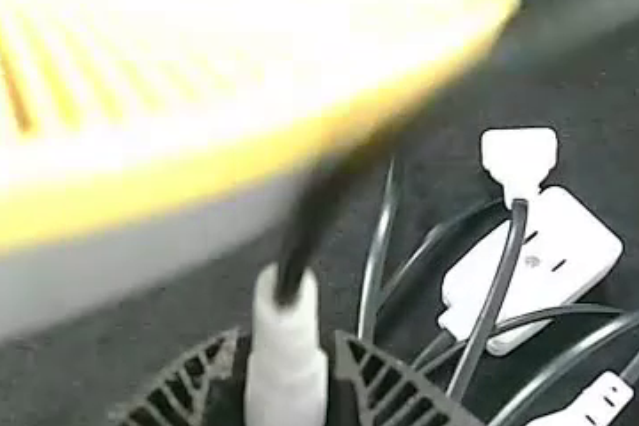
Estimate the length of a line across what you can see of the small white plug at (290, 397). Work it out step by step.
Physical size ≈ 1.2 cm
Edge pixels: (245, 397), (327, 397)
Size in pixels = 327 - 245 = 82 px
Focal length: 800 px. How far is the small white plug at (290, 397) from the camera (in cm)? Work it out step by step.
Depth = focal length × physical size / size in pixels = 800 × 1.2 / 82 = 11.7 cm
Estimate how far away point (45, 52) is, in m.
0.064
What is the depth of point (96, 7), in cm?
6.9
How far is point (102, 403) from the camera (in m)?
0.235
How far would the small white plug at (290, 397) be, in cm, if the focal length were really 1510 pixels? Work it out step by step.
Depth = focal length × physical size / size in pixels = 1510 × 1.2 / 82 = 22.1 cm
